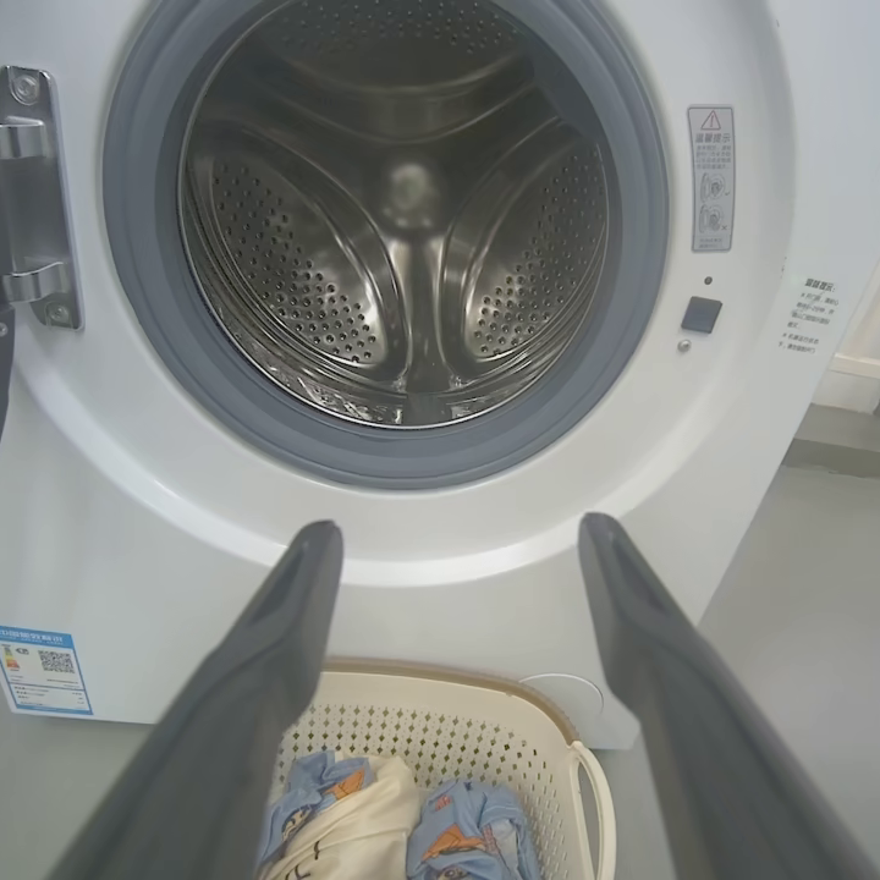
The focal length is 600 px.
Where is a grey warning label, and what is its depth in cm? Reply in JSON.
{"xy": [713, 132], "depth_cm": 34.7}
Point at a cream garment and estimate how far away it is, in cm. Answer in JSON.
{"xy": [348, 845], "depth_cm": 43.7}
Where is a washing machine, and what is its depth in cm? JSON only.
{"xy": [186, 276], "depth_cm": 39.1}
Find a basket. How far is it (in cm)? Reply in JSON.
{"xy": [462, 725], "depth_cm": 54.0}
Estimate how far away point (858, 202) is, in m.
0.355
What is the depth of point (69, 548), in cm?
43.9
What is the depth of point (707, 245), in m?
0.380
